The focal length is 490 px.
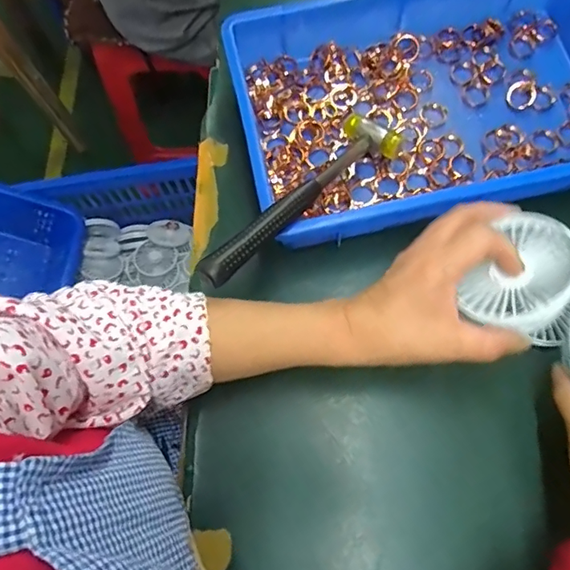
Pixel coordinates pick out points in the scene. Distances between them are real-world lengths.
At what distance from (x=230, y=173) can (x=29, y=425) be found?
1.078 feet

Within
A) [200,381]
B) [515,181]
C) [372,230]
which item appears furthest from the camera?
[372,230]

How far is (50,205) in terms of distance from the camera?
925 mm

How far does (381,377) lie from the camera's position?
0.444 m

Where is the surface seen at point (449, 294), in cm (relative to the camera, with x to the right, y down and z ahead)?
(11.1, 0.6, 32.2)

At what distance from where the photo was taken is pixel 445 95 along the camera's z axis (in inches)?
19.84

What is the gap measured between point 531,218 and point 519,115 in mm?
196

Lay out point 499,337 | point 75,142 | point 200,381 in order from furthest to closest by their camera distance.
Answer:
1. point 75,142
2. point 200,381
3. point 499,337

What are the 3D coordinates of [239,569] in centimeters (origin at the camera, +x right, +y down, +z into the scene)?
(-3.9, 24.8, 41.5)

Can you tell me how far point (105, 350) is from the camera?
304 millimetres

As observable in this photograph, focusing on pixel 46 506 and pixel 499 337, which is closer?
pixel 46 506

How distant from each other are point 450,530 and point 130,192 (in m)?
0.830

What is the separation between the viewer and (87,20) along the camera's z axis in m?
0.979

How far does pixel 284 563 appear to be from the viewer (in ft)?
1.356

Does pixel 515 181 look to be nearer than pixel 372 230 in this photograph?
Yes

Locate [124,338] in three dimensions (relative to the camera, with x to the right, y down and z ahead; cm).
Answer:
(-10.2, 3.5, 31.8)

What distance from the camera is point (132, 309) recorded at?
0.351 metres

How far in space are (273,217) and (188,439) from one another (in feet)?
0.663

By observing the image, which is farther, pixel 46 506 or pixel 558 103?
pixel 558 103

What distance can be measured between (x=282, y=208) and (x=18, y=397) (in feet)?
0.765

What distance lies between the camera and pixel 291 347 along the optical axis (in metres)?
0.351

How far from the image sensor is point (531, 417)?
39.7 cm

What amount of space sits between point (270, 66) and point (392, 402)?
1.219 ft
